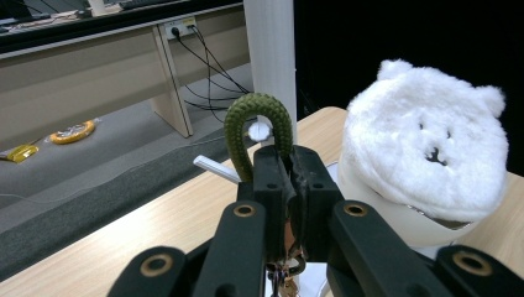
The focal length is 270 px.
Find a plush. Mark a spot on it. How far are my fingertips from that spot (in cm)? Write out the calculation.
Where the fingertips would meet: at (284, 166), depth ≈ 11.4 cm
Plush: at (424, 145), depth ≈ 22.3 cm
Forward = object depth - fingertip depth = 22.3 - 11.4 = 10.9 cm
Right of the fingertips ≈ 12.6 cm
Down from the fingertips ≈ -1.0 cm
Straight-line distance = sqrt(forward^2 + right^2 + down^2) = sqrt(10.9^2 + 12.6^2 + (-1.0)^2) = 16.7 cm
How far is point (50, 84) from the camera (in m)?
1.122
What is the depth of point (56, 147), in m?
1.732
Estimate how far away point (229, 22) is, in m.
1.522
